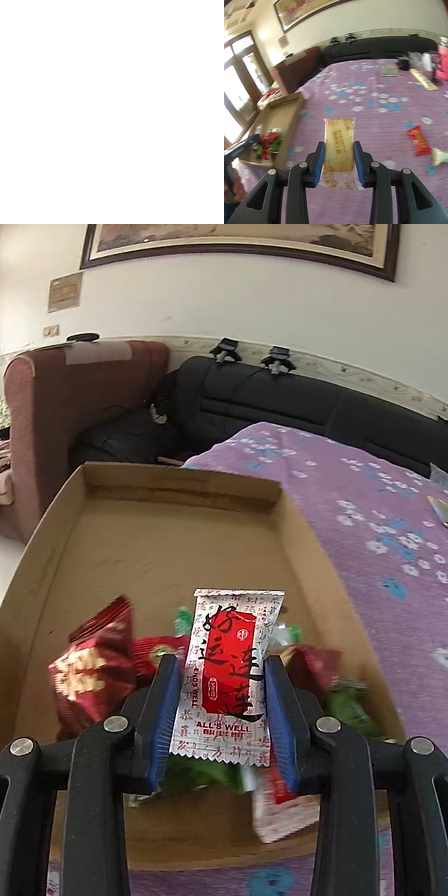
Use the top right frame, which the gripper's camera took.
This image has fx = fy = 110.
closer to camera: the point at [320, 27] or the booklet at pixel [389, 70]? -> The booklet at pixel [389, 70].
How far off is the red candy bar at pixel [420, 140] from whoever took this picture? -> 14.3 cm.
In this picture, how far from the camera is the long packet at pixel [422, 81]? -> 26.8 cm.
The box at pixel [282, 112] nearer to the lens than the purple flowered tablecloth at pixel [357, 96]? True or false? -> False.
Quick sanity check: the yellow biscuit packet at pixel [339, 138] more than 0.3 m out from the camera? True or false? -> False.
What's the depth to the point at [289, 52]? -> 204.6 cm.
